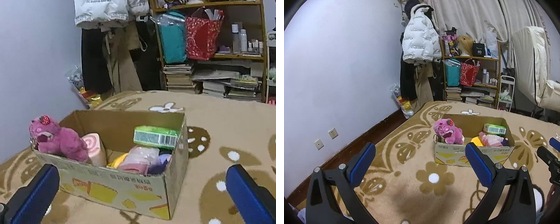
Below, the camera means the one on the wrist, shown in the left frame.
[request] Which has the larger depth value, the cardboard box at (143, 188) or the pink plush toy at (61, 139)? Answer in a sentence.
[reply] Seen from the camera, of the cardboard box at (143, 188) and the pink plush toy at (61, 139) the further one is the pink plush toy.
[request] In this picture, how far from the camera is pixel (244, 204)? Tell me briefly.
[reply] Pixel (244, 204) is at a depth of 7.8 centimeters.
[request] Give me the depth of pixel (200, 120). Tell me briefly.
[reply] Pixel (200, 120) sits 49.9 centimeters from the camera.
